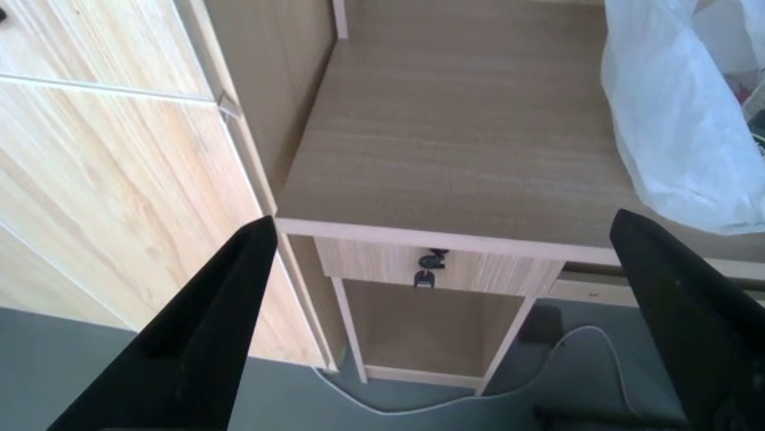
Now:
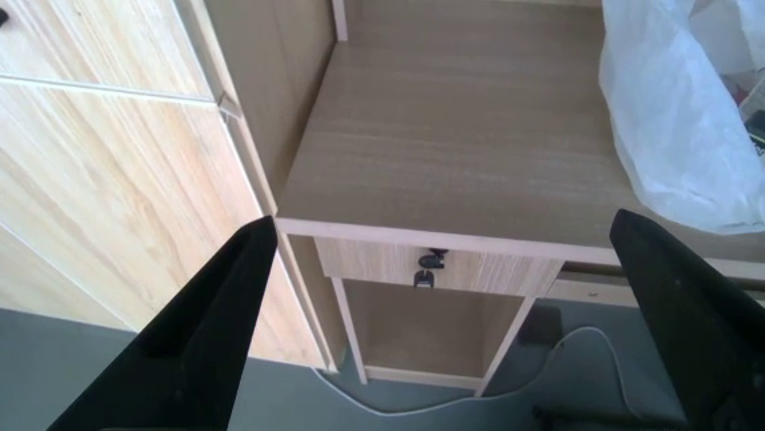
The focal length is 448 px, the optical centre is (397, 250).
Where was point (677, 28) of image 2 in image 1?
[680, 27]
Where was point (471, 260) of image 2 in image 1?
[471, 261]
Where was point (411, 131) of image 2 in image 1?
[411, 130]
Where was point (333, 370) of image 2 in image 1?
[333, 369]
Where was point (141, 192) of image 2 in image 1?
[141, 192]
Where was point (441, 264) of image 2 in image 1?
[442, 265]
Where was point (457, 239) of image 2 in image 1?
[458, 239]
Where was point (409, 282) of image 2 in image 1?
[410, 282]
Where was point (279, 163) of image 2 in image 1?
[278, 163]
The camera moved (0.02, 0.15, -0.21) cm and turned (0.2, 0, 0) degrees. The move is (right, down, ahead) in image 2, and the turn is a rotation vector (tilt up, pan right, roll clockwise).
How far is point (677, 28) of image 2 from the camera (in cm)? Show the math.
In image 1: (680, 27)
Lens distortion: small
Corrected for the turn = (680, 27) rotated by (-0.2, 0, 0) degrees = (680, 29)
Disparity in x = 680 − 677 = 3 px, too small to triangulate
Depth by eye ≈ 39.1 cm
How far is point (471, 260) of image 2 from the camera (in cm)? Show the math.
In image 1: (471, 261)
Lens distortion: small
Corrected for the turn = (471, 261) rotated by (-0.2, 0, 0) degrees = (471, 263)
Disparity in y = 263 − 260 = 3 px, too small to triangulate
Depth by eye ≈ 50.6 cm
